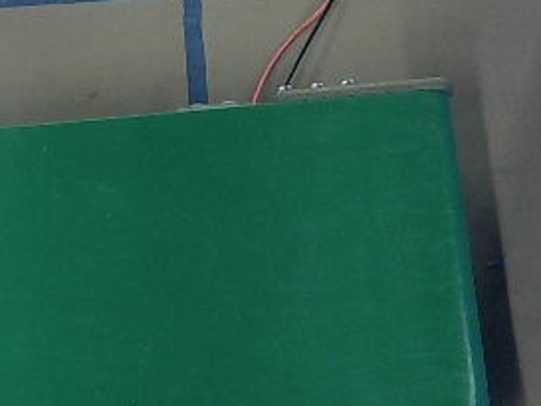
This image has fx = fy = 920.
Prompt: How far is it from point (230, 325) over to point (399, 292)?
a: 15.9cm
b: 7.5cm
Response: b: 7.5cm

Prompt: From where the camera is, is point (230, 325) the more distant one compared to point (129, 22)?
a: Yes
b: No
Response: b: No

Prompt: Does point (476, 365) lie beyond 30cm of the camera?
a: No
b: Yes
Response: b: Yes

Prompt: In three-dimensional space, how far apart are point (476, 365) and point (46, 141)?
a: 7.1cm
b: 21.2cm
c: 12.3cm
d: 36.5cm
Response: b: 21.2cm

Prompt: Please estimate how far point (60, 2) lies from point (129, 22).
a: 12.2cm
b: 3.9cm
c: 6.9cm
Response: b: 3.9cm

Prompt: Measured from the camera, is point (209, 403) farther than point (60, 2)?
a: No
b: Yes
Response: a: No

